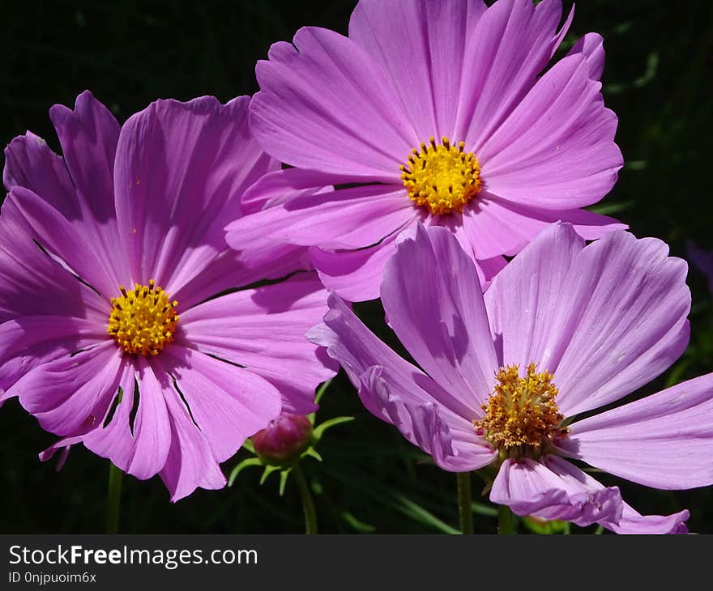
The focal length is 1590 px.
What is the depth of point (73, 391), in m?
0.30
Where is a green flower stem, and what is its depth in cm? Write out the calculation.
Pixel: (113, 499)
Endpoints: (112, 533), (115, 466)
Size in the image = √((115 − 112)² + (533 − 466)²) = 67 px
True size ≈ 1.3 cm
Distance = focal length × true size ÷ size in the image = 1590 × 1.3 ÷ 67 = 30.9 cm
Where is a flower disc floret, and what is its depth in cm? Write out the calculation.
Pixel: (522, 413)
Endpoints: (518, 457), (530, 363)
Size in the image = √((530 − 518)² + (457 − 363)²) = 95 px
True size ≈ 1.8 cm
Distance = focal length × true size ÷ size in the image = 1590 × 1.8 ÷ 95 = 30.1 cm
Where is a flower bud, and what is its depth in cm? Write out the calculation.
Pixel: (283, 439)
Endpoints: (258, 455), (309, 422)
Size in the image = √((309 − 258)² + (455 − 422)²) = 61 px
True size ≈ 1.2 cm
Distance = focal length × true size ÷ size in the image = 1590 × 1.2 ÷ 61 = 31.3 cm
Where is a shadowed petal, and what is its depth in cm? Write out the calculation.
Pixel: (401, 391)
Endpoints: (323, 321), (482, 465)
Size in the image = √((482 − 323)² + (465 − 321)²) = 215 px
True size ≈ 3.8 cm
Distance = focal length × true size ÷ size in the image = 1590 × 3.8 ÷ 215 = 28.1 cm
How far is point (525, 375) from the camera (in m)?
0.32
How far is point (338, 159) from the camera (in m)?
0.33
